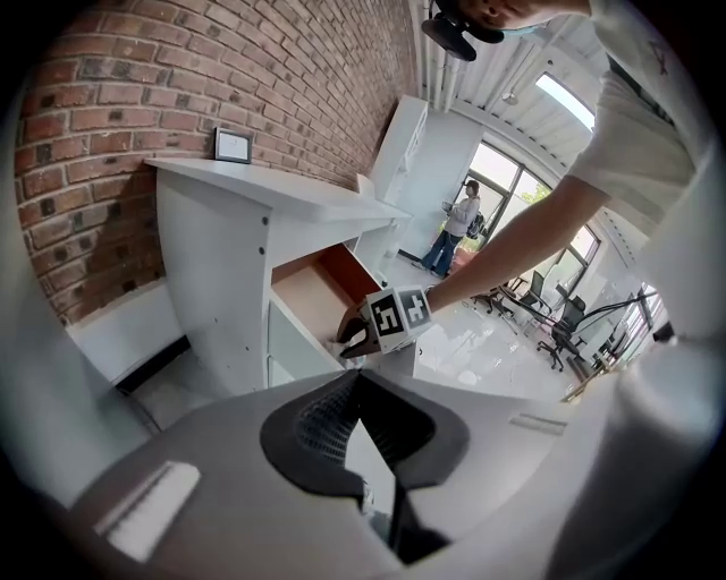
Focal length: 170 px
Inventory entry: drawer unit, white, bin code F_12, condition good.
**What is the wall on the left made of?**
The wall on the left is made of brick.

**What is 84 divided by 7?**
It is 12.

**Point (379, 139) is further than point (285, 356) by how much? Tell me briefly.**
by 121.3 centimeters

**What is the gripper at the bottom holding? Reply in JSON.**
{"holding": null}

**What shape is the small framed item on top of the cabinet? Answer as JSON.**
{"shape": "rectangle"}

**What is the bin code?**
The bin code is F_12.

